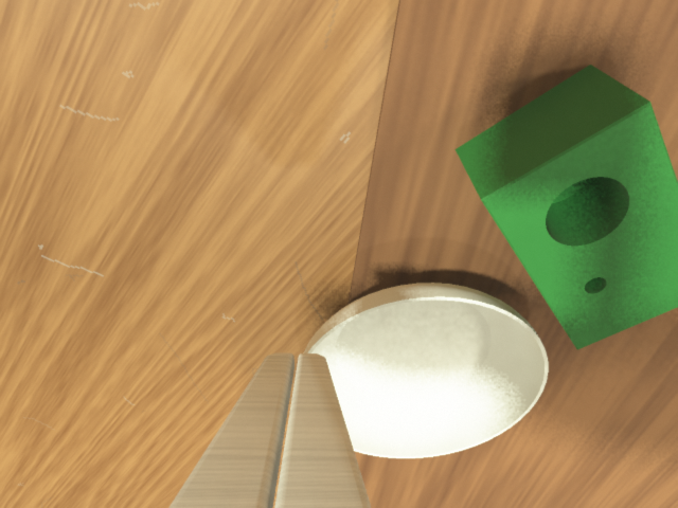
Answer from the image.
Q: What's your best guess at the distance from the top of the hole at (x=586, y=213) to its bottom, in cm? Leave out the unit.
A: 2.2
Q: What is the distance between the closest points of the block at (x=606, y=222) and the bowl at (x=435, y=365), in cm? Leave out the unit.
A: 0.8
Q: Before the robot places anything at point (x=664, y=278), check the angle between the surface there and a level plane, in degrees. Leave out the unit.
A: 0
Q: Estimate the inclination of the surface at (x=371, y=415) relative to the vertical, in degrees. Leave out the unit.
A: 47
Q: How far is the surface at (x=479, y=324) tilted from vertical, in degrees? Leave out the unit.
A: 90
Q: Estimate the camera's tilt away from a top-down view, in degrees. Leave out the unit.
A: 37
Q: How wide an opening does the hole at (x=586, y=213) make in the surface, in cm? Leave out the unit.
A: 2.0
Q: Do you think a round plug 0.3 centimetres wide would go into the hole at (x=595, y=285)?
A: Yes
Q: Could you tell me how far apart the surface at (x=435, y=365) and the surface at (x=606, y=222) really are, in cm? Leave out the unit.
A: 8.9
